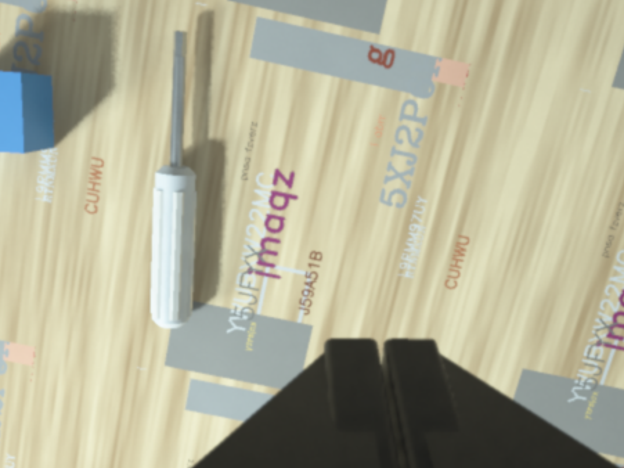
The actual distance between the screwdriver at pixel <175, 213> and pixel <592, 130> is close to 186 millimetres.
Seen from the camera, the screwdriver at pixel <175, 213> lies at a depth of 277 millimetres.
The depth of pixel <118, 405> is 314 millimetres.
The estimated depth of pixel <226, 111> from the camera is 287 millimetres.
